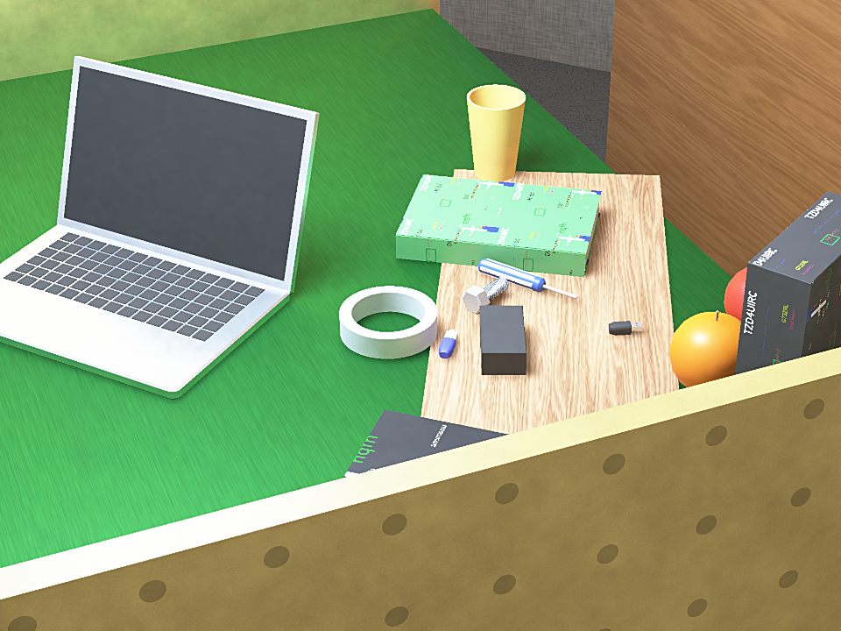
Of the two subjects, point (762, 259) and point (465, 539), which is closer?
point (465, 539)

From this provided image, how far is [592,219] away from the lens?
71.23 inches

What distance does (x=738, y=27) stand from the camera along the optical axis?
223.8cm

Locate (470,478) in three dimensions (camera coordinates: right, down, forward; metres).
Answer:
(0.024, 0.077, 0.772)

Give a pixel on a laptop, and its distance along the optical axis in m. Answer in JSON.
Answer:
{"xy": [162, 229], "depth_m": 1.787}

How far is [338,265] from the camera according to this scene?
1794 millimetres

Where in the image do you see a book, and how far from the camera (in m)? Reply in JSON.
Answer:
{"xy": [500, 224], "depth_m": 1.801}

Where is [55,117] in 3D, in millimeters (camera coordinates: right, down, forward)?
(-473, -256, 2112)

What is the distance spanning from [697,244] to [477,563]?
1735 mm

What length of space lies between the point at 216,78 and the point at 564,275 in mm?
679

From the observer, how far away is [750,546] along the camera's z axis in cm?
87.8

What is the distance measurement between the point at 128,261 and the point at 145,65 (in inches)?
21.79

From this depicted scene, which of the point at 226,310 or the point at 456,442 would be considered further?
the point at 226,310

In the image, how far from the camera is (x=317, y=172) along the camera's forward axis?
1979 millimetres

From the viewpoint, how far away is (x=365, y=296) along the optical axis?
1689 millimetres

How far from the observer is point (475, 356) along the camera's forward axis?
163.8cm

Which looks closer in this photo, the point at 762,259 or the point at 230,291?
the point at 762,259

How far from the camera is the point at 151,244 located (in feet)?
5.899

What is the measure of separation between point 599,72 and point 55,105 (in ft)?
7.643
